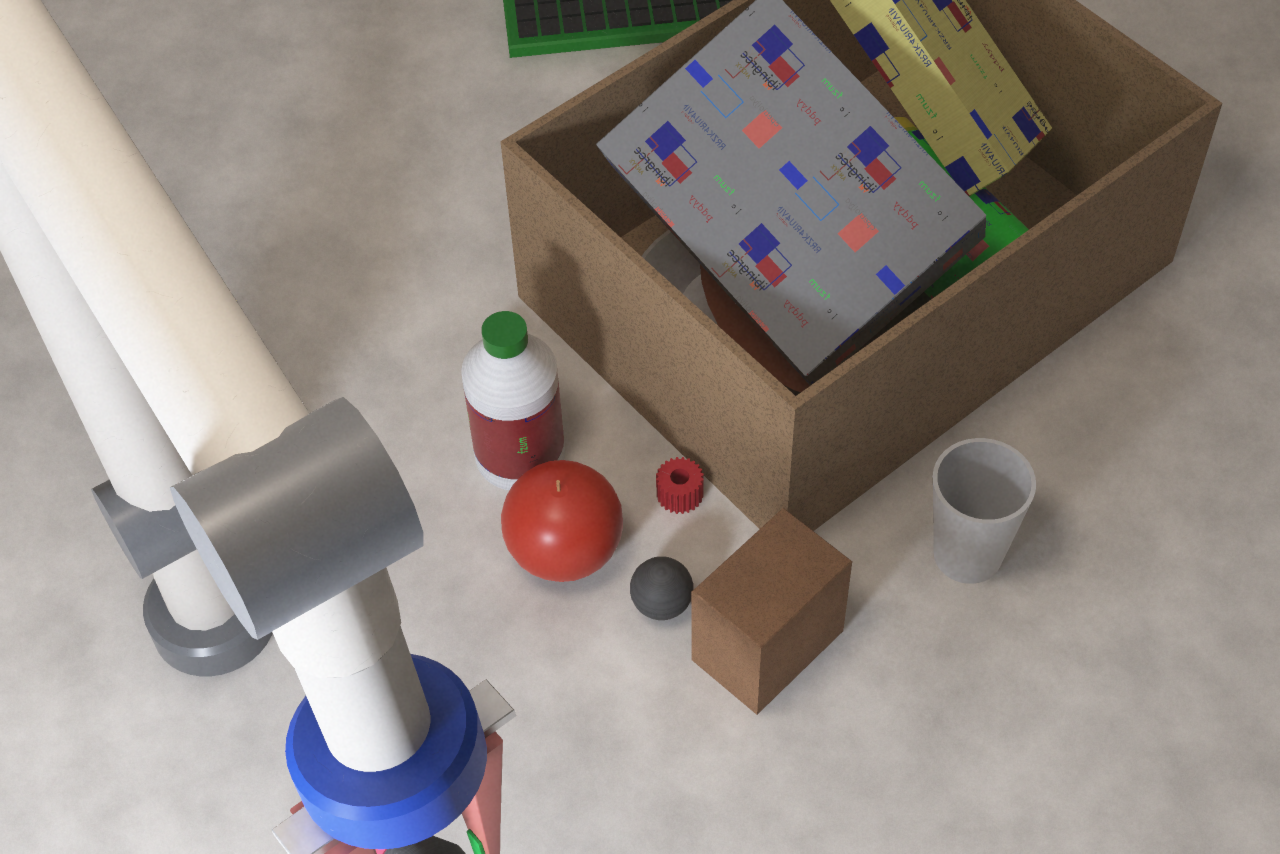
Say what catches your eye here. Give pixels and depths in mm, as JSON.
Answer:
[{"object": "box", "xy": [794, 188], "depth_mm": 1290}, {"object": "ball", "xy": [661, 588], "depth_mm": 1280}]

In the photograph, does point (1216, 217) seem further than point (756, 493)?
Yes

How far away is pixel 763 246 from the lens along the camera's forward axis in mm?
1289

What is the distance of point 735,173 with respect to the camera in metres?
1.298

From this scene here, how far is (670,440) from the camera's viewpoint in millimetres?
1392

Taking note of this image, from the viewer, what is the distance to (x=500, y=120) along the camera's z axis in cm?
158.3

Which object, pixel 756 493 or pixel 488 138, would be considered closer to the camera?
pixel 756 493

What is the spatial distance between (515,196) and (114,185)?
637 millimetres

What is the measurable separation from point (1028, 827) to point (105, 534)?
659 millimetres

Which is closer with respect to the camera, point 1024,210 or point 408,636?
point 408,636

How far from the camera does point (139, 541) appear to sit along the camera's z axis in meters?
1.162

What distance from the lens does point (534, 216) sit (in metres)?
1.363

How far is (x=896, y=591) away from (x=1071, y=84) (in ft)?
1.367

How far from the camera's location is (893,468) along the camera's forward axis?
4.509 feet

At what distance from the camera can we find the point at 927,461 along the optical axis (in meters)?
1.382

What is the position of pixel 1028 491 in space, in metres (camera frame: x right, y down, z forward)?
(0.253, 0.042, 1.264)

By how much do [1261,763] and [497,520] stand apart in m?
0.533

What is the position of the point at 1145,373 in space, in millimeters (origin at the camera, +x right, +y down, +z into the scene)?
(370, -39, 1422)
